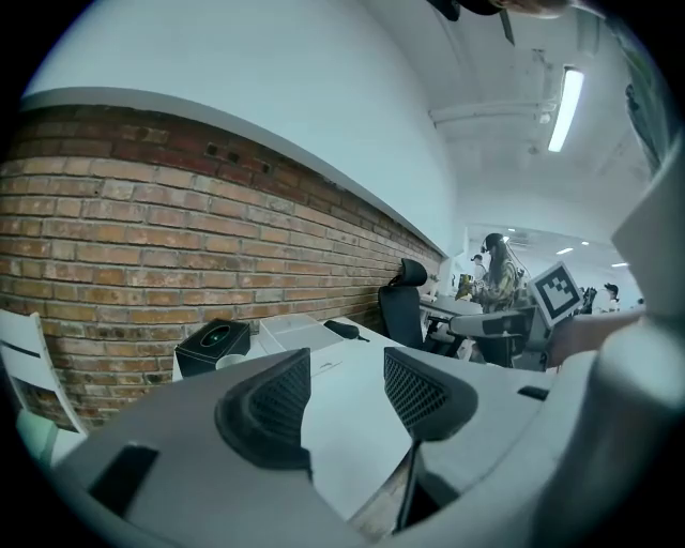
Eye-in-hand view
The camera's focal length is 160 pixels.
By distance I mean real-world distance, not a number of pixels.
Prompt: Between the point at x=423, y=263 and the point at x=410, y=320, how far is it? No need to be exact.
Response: Approx. 44 inches.

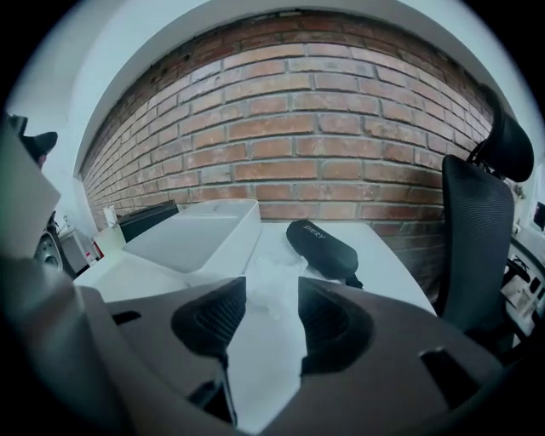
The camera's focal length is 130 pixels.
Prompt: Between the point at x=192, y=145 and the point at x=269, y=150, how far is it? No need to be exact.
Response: Approx. 10 inches.

